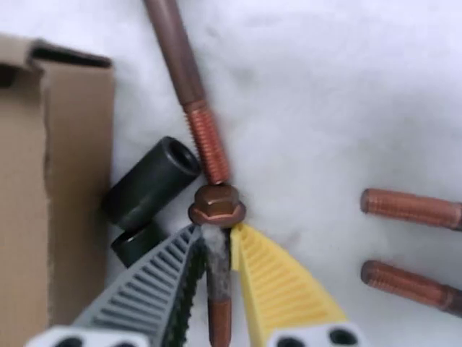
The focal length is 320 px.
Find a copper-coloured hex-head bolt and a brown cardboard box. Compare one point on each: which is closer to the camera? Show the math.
Copper-coloured hex-head bolt: at (217, 206), depth ≈ 11.3 cm
Brown cardboard box: at (56, 90), depth ≈ 9.0 cm
Comparison: 9.0 < 11.3
Answer: brown cardboard box
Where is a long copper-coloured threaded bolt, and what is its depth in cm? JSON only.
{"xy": [392, 280], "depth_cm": 12.7}
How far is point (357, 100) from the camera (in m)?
0.118
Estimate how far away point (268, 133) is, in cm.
12.6
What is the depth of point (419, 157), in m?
0.120
